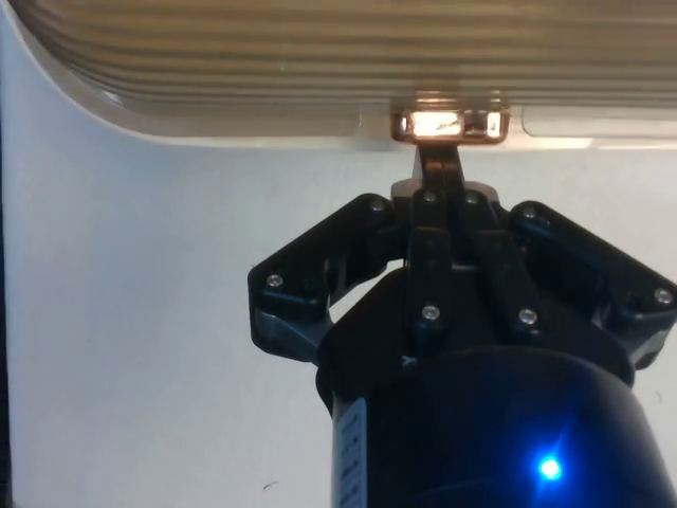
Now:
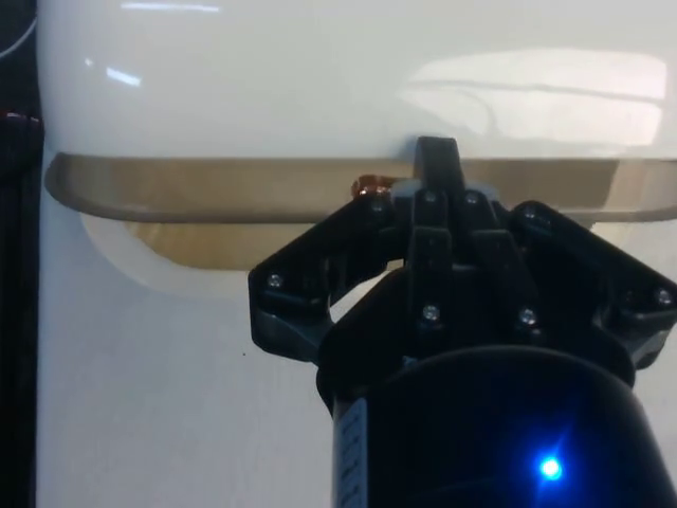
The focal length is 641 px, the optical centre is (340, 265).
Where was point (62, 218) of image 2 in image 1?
[24, 82]
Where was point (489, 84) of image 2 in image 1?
out of view
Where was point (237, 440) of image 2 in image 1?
[243, 369]
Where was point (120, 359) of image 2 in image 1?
[101, 267]
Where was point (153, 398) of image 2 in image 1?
[143, 316]
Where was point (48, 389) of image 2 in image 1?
[16, 302]
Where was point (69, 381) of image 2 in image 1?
[41, 292]
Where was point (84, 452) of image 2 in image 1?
[62, 377]
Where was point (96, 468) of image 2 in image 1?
[77, 396]
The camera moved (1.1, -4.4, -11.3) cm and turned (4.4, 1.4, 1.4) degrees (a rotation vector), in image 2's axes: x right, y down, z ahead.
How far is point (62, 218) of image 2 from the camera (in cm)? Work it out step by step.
In image 1: (24, 82)
Lens distortion: small
With the camera's turn undone = (24, 82) rotated by (-4.4, -1.4, -1.4) degrees = (7, 140)
Shift in y = 140 - 218 = -78 px
Pixels from centre = 140 - 265 = -125 px
Depth = (focal length * move down - pixels from centre * move ahead) / shift = (641 * (-4.4) - (-125) * (-11.3)) / (-78) = (-2820.4 - 1412.5) / (-78) = -4232.9 / (-78) = 54.3 cm
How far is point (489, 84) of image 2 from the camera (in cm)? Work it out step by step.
In image 1: out of view, so can't triangulate
Depth by eye ≈ 26.7 cm
